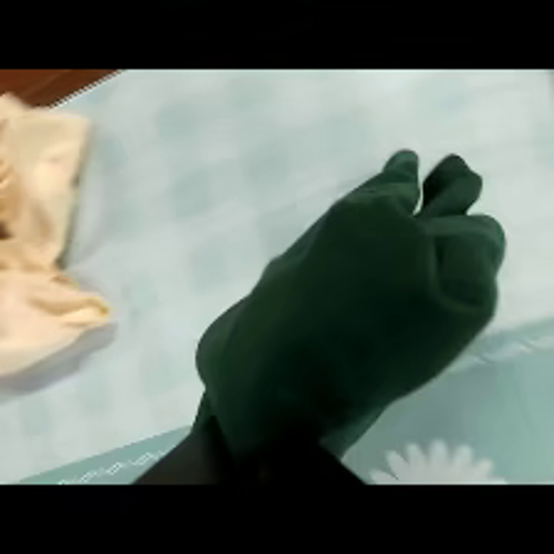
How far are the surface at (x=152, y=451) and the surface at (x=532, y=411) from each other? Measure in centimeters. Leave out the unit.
35.5
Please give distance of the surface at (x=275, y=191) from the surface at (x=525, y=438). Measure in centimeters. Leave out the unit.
30.7
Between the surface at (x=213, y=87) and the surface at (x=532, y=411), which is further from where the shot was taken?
surface at (x=213, y=87)
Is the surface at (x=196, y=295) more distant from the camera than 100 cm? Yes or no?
no
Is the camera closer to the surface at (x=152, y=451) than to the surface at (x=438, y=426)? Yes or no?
no
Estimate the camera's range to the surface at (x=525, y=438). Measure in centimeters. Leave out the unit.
46.4
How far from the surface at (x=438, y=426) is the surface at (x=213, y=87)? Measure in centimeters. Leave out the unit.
39.0
